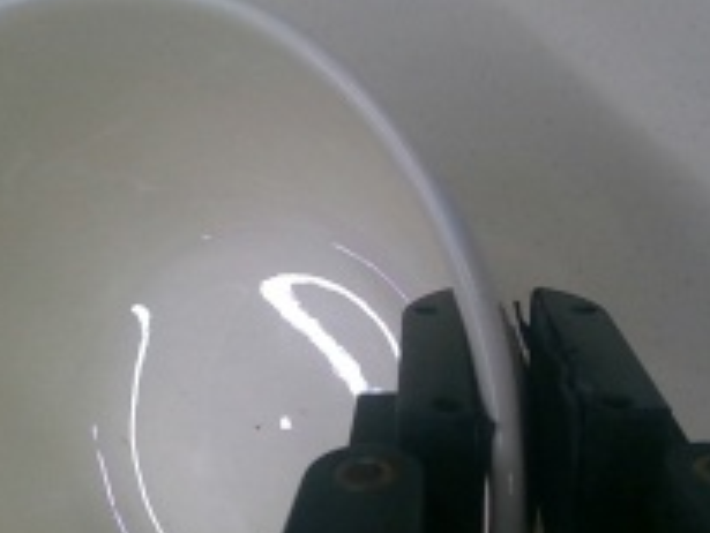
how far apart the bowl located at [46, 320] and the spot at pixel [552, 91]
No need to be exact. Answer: Estimated: 4 in.
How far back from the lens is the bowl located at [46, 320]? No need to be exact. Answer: Maybe 6 in.
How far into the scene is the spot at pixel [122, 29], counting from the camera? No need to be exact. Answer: Close to 4 in.
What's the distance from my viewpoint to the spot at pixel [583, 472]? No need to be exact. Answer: I'd say 3 in.
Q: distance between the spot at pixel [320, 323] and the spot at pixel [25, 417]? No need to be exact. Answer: 3 in or so.
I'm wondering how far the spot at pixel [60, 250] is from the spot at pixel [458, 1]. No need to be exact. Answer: Approximately 4 in.
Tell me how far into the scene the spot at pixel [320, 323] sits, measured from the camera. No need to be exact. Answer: Close to 5 in.
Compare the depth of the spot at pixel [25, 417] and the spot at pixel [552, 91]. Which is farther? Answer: I'd go with the spot at pixel [25, 417].
